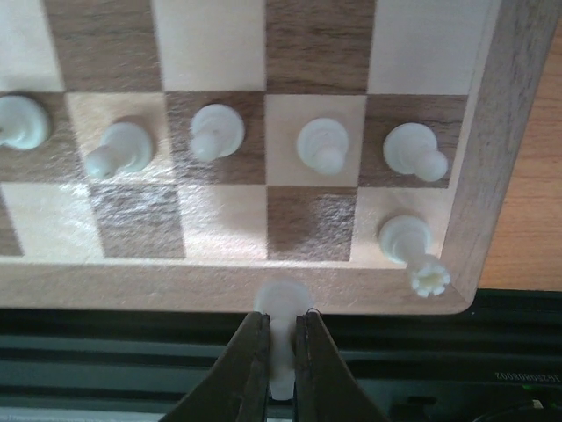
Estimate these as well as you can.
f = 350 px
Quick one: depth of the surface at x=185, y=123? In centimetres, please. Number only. 10.8
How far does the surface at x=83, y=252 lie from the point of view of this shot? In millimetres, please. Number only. 128
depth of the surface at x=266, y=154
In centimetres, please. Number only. 11.2
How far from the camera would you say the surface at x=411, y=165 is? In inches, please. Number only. 3.9
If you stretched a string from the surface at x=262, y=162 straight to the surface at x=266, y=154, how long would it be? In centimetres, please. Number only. 0.3
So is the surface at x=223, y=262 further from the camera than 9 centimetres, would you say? Yes.
